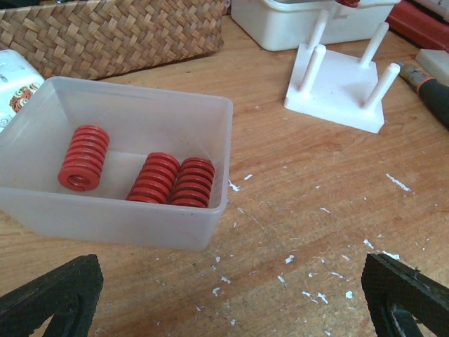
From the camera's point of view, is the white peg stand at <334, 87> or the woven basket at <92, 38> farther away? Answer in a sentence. The white peg stand, it's more distant.
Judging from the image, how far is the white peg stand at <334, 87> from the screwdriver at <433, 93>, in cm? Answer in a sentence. They're about 14.2 cm apart.
